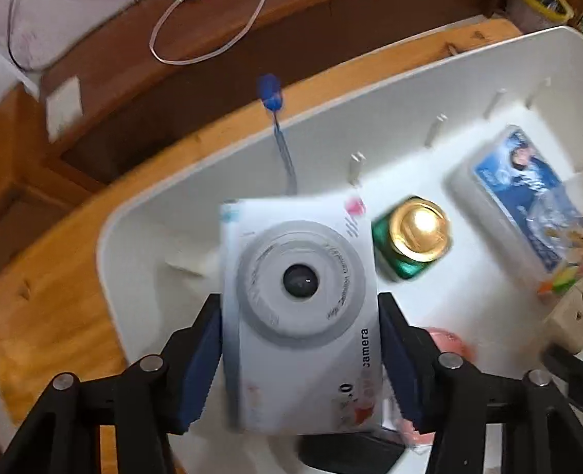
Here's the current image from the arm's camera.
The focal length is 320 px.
Q: Is pixel [438, 114] farther from the camera than pixel [228, 339], or is it the other way around?
A: pixel [438, 114]
Q: Tell me whether pixel [172, 165] is closer to the camera than pixel [504, 218]. Write 1 for yes and 0 for no.
A: 0
Q: How far back from the lens is pixel [293, 250]? Use inches. Leave out the unit.
A: 4
Q: In terms of depth, which comes first from the camera: pixel [441, 375] or pixel [277, 36]?
A: pixel [441, 375]
